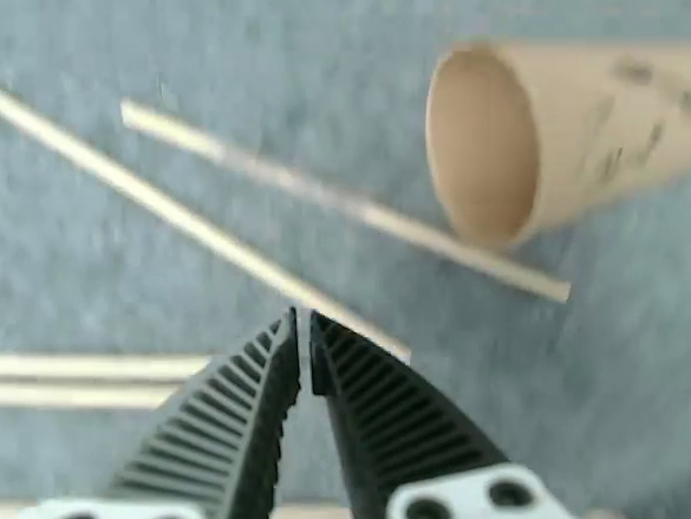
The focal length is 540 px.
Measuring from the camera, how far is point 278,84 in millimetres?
230

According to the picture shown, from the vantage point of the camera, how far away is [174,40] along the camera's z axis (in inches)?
8.87

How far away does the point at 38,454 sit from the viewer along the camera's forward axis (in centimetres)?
23.4

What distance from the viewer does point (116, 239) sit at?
0.230 meters

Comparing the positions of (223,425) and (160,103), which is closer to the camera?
(223,425)

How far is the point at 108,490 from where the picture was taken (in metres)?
0.080

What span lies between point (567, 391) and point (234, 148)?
0.606 ft

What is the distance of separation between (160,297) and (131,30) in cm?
11.2

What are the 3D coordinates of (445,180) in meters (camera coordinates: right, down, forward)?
(0.043, -0.034, 0.227)

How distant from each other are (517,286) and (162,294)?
156mm

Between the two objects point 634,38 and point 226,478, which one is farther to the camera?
point 634,38

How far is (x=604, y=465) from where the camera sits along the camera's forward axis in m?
0.251

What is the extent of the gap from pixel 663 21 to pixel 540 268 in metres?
0.124

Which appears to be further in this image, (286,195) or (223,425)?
(286,195)

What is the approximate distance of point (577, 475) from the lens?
251mm

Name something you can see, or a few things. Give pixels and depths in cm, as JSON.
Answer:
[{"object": "blurred long chopstick", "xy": [180, 214], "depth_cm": 23.2}]

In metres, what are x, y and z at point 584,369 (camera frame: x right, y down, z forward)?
(0.108, 0.050, 0.245)

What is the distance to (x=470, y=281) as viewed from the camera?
23.9 cm
